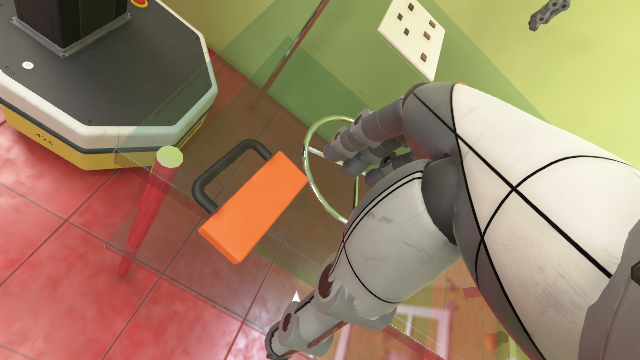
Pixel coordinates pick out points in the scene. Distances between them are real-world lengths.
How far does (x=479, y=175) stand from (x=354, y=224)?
3.9cm

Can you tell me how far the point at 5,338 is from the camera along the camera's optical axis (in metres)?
0.75

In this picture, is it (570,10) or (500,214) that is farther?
(570,10)

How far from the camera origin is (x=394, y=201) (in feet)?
0.28

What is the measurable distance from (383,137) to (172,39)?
1.06 m

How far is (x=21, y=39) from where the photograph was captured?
2.538 feet

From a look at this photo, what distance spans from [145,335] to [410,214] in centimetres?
105.0

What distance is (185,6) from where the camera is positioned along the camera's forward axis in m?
1.28

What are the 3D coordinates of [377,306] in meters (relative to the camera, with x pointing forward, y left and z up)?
(0.100, -0.018, -0.040)

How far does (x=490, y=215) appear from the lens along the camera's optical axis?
65 millimetres

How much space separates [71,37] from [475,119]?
1029mm

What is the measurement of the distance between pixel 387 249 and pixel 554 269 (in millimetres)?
41

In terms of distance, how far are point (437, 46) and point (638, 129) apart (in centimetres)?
82.3

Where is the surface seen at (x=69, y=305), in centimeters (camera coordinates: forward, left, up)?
(83.2, 65.4, -32.8)

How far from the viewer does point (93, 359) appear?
32.19 inches

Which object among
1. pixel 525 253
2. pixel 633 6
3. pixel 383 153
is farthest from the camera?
pixel 633 6

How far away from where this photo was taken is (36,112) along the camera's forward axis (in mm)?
767

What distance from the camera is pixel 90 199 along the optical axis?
0.95 m

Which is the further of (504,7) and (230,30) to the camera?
(230,30)

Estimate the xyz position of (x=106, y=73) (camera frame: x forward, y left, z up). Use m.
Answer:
(0.854, 0.572, 0.285)

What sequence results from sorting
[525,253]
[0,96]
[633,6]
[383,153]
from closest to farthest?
[525,253] < [383,153] < [0,96] < [633,6]

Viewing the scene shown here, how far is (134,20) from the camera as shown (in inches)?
37.77

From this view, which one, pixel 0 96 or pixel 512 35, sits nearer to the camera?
pixel 0 96
